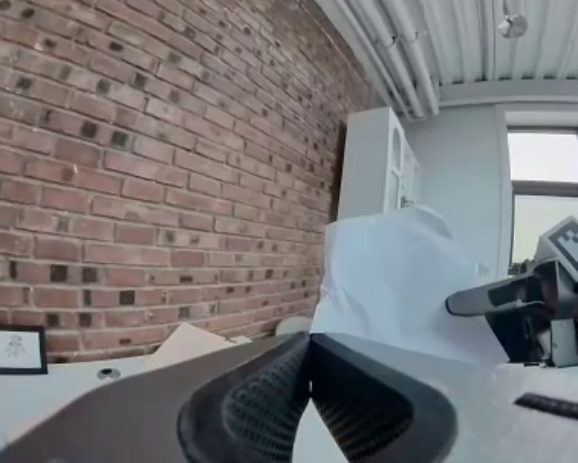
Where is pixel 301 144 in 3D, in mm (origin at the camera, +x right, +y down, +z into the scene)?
(60, -420, 1063)

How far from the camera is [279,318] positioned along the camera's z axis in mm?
1044

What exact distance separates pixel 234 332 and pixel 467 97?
9.297 ft

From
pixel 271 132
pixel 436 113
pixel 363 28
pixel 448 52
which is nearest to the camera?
pixel 271 132

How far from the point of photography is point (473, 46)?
4.264ft

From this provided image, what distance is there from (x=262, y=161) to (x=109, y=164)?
537 millimetres

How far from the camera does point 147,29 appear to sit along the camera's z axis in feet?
1.575

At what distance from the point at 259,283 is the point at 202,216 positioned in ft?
1.221

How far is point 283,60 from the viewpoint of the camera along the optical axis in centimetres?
90.2

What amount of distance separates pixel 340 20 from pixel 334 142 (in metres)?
0.875

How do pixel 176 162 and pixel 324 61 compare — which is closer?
pixel 176 162

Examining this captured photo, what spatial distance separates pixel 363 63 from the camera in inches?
60.19

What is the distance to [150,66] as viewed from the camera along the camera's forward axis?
519mm

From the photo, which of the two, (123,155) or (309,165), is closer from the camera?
(123,155)

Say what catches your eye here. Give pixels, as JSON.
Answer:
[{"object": "paper", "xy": [401, 277]}]

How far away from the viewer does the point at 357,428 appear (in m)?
0.077

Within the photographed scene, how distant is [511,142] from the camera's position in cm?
173.8

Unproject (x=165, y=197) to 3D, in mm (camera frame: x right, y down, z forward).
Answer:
(-357, -95, 625)
